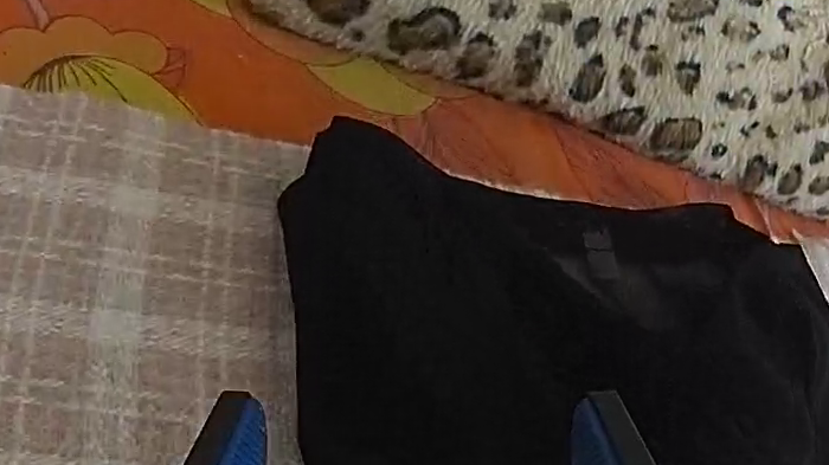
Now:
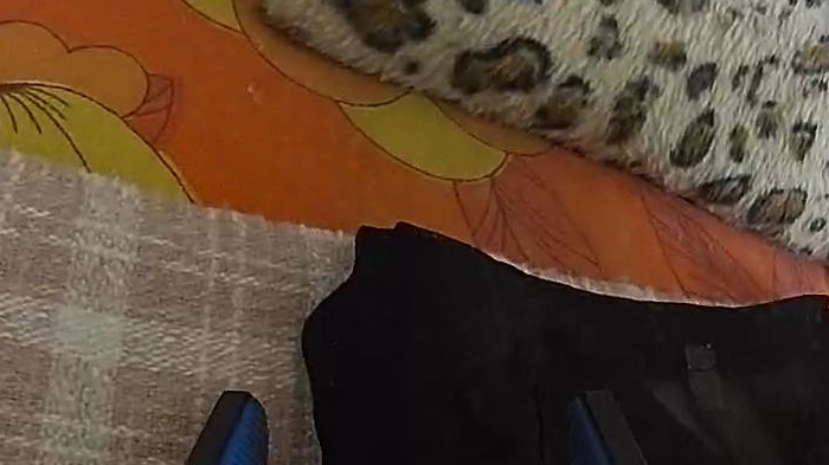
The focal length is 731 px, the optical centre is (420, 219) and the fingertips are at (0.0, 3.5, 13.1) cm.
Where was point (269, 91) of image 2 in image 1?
[254, 57]
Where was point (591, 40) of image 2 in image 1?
[490, 5]
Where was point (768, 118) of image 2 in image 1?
[652, 59]
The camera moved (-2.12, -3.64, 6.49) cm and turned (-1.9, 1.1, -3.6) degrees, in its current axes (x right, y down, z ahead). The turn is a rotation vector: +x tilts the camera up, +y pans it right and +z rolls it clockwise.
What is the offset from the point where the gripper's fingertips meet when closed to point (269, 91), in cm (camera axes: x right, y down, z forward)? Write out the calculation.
Same point in image 1: (254, 57)
Lens distortion: too large to triangulate
Depth by eye ~ 17.7 cm
Right of the camera ~ -3.8 cm
Down from the camera ~ -3.2 cm
From the fingertips = (right, down, depth) - fingertips = (-3.8, -3.2, 17.7) - (0.0, 3.5, 13.1) = (-3.8, -6.7, 4.6) cm
Between the fingers? no
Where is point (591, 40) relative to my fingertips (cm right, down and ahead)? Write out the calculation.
Same point in image 1: (490, 5)
Lens distortion: small
Corrected for the turn = (490, 5) rotated by (1.9, -1.1, 3.6) degrees = (491, -17)
Shift in x = 491 - 591 = -100 px
Pixels from centre = 491 - 420 = 71 px
Depth = (focal length * move right - pixels from centre * move ahead) / shift = (731 * (-2.12) - 71 * 6.49) / (-100) = (-1549.72 - 460.79) / (-100) = -2010.51 / (-100) = 20.1 cm
Right of the camera ~ 4.9 cm
Down from the camera ~ -5.1 cm
From the fingertips = (right, down, depth) - fingertips = (4.9, -5.1, 20.1) - (0.0, 3.5, 13.1) = (4.9, -8.6, 7.0) cm
Between the fingers? no
